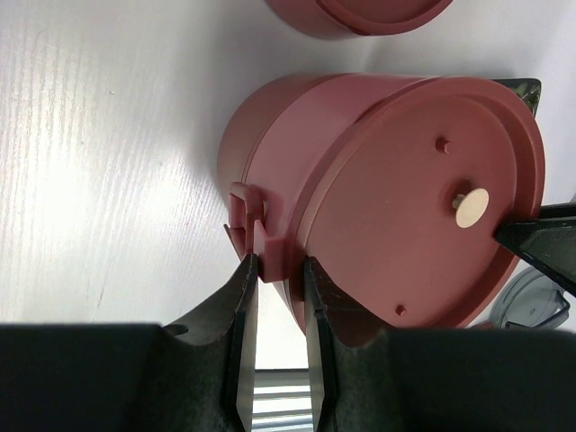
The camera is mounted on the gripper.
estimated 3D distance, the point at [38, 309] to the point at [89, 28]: 0.206m
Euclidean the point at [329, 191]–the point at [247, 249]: 0.044m
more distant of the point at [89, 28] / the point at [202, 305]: the point at [89, 28]
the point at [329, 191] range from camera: 0.138m
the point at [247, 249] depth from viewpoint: 0.153m
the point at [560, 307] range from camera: 0.537m
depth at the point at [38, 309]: 0.267m
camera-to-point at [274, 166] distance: 0.149m
